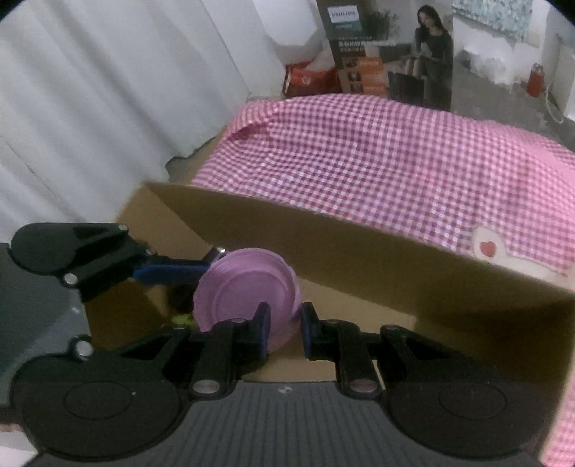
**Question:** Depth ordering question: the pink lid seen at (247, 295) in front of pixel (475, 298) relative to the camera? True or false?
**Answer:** false

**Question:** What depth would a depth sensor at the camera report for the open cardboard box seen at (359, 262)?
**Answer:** roughly 14.4 centimeters

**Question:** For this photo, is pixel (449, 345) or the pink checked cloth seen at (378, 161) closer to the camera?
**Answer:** pixel (449, 345)

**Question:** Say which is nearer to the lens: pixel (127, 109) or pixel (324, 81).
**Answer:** pixel (127, 109)

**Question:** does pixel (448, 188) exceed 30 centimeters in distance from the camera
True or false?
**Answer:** false

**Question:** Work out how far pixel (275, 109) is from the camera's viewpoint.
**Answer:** roughly 30.7 centimeters

